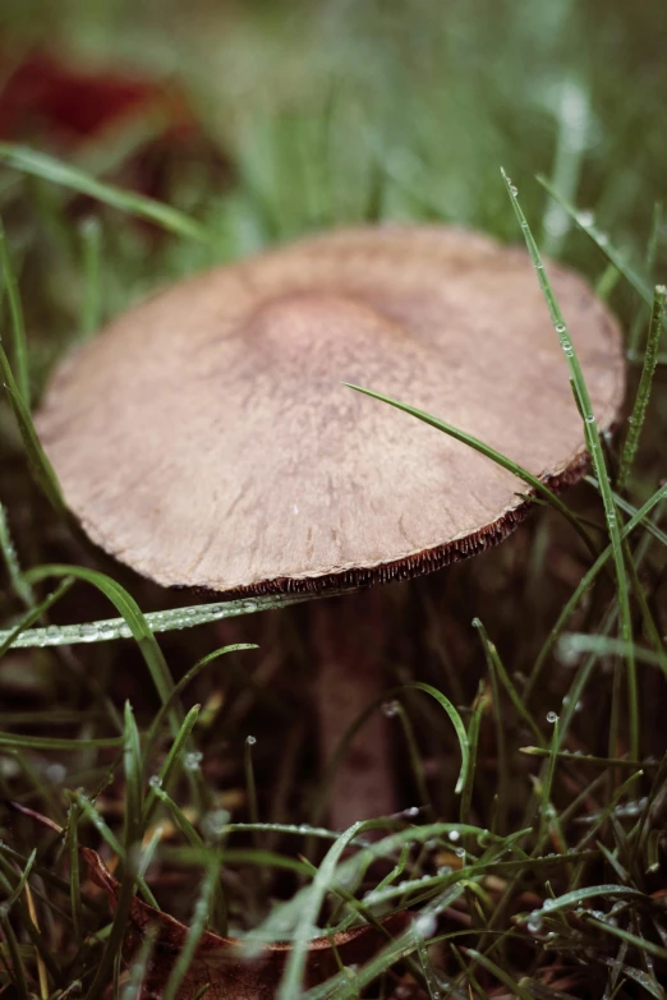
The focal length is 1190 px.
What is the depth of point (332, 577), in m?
0.134
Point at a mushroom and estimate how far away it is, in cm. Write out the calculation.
Location: (313, 451)
Endpoints: (78, 517), (615, 328)
Span in the image = √((615 − 78)² + (517 − 328)²) = 569 px
Actual span ≈ 7.3 cm
Depth = focal length × actual span ÷ span in the image = 1190 × 7.3 ÷ 569 = 15.3 cm
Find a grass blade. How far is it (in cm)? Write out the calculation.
Location: (593, 452)
Endpoints: (501, 171), (634, 754)
Span in the image = √((634 − 501)² + (754 − 171)²) = 598 px
Actual span ≈ 6.9 cm
Depth = focal length × actual span ÷ span in the image = 1190 × 6.9 ÷ 598 = 13.7 cm
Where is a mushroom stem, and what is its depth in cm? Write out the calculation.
Location: (348, 700)
Endpoints: (345, 600), (360, 818)
Span in the image = √((360 − 345)² + (818 − 600)²) = 219 px
Actual span ≈ 3.1 cm
Depth = focal length × actual span ÷ span in the image = 1190 × 3.1 ÷ 219 = 16.8 cm
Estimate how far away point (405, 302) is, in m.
0.168
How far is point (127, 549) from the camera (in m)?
0.145
